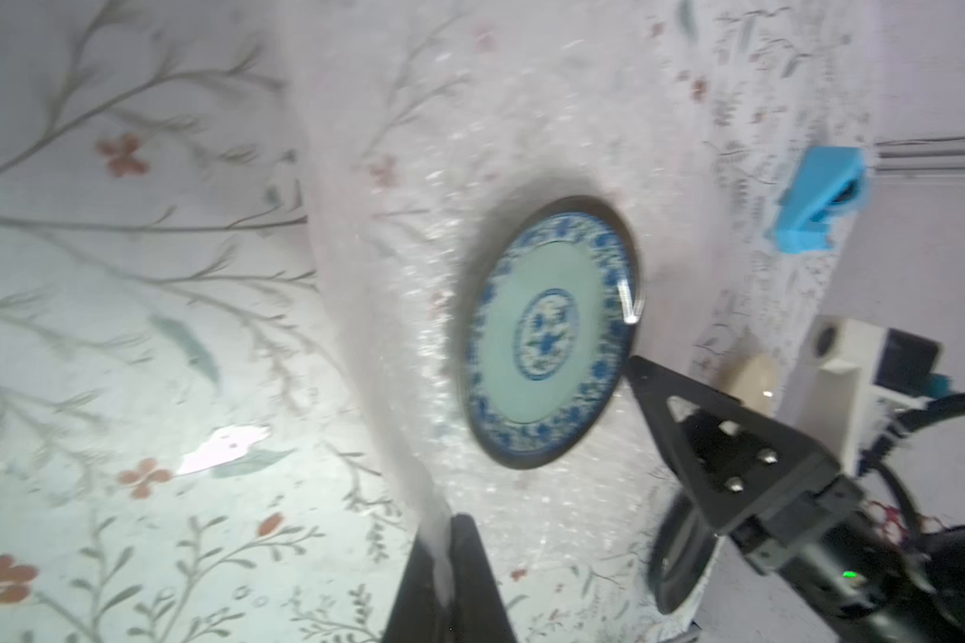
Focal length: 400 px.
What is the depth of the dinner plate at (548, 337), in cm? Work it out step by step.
Real size ≈ 14.8 cm
Edges: (531, 467), (566, 198)
Apparent size = √((566 - 531)² + (467 - 198)²) = 271 px
Distance = focal length × real size / apparent size = 400 × 14.8 / 271 = 21.8 cm
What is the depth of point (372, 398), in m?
0.183
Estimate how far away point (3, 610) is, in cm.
12.6
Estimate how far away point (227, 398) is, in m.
0.149
